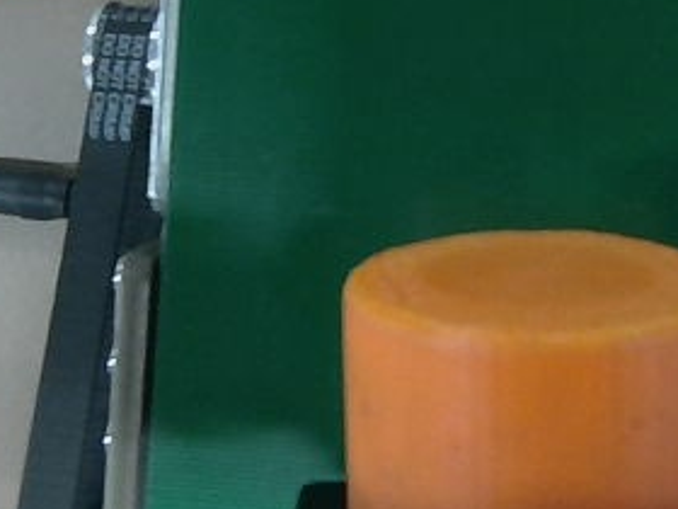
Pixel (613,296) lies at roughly 5.3 inches from the camera.
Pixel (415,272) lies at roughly 5.8 inches from the camera.
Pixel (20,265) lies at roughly 10.7 inches from the camera.
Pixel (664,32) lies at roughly 6.6 inches from the camera.
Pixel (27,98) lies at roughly 10.4 inches from the camera.
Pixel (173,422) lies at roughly 7.6 inches from the camera.
